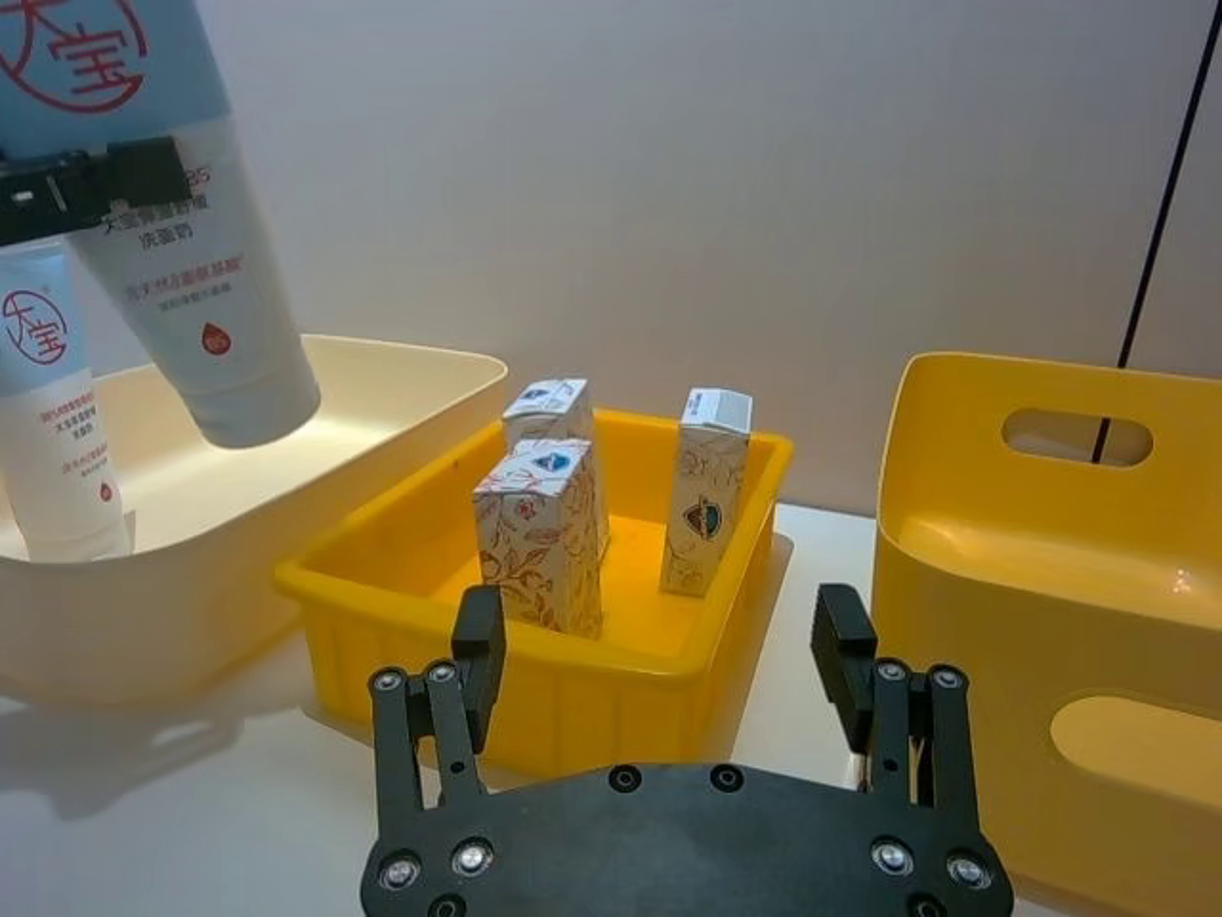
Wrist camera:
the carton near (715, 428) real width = 0.034 metres
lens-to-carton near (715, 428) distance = 0.371 metres
